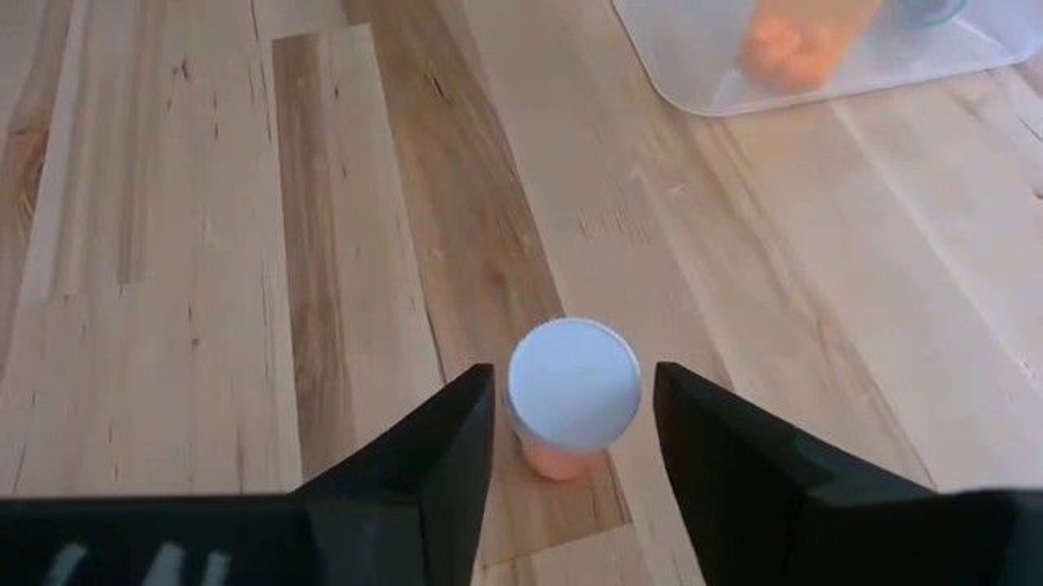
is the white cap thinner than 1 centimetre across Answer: No.
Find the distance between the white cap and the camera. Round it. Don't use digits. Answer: Ten centimetres.
